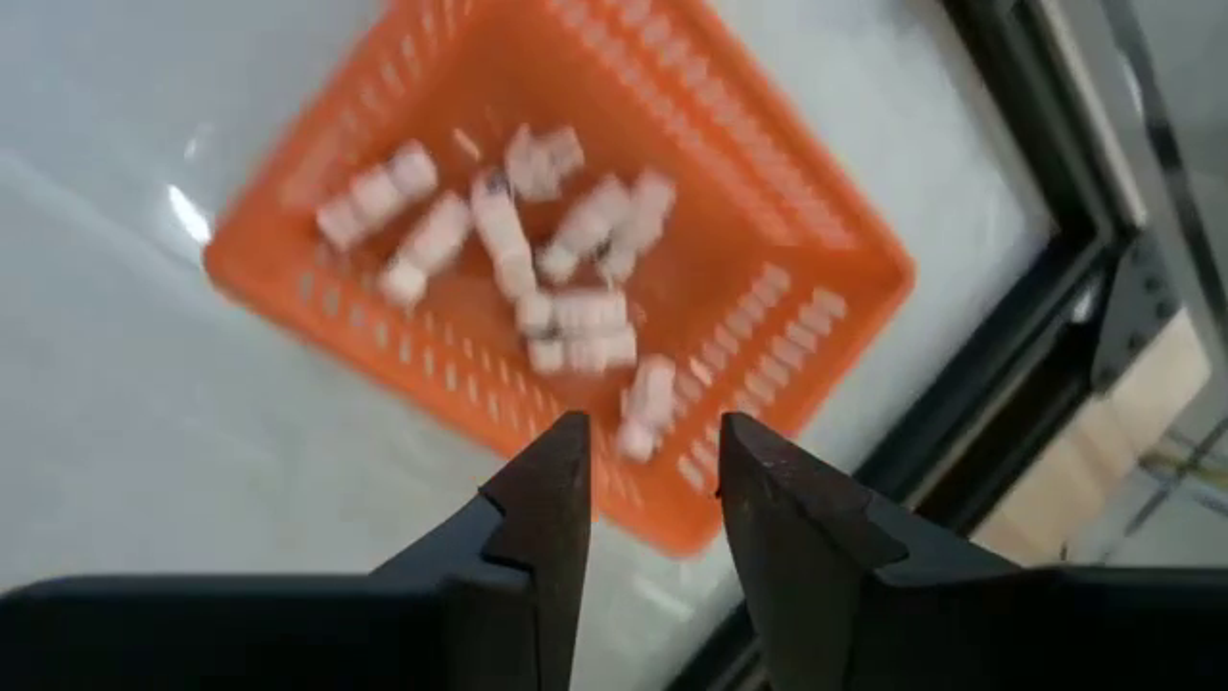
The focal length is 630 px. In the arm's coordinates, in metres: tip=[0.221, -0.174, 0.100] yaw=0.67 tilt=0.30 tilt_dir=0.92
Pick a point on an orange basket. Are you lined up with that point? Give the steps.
Orange basket: at (574, 250)
Going straight down, the gripper lands at: (555, 315)
Offset right in the picture: about 0.006 m
Offset up in the picture: about 0.021 m
Picture right, in the arm's axes = (cos(yaw), sin(yaw)) = (cos(0.67), sin(0.67)) = (0.784, 0.621)
Picture up, in the arm's axes = (-sin(yaw), cos(yaw)) = (-0.621, 0.784)
Move = offset right * picture right + offset up * picture up = 0.006 * (0.784, 0.621) + 0.021 * (-0.621, 0.784) = (-0.008, 0.020) m
Goal = tip + move = (0.221, -0.174) + (-0.008, 0.020) = (0.213, -0.154) m
Length of the move = sqrt((-0.008)^2 + 0.020^2) = 0.022 m
Lined up (within 0.02 m)? 0.022 >= 0.02, so no
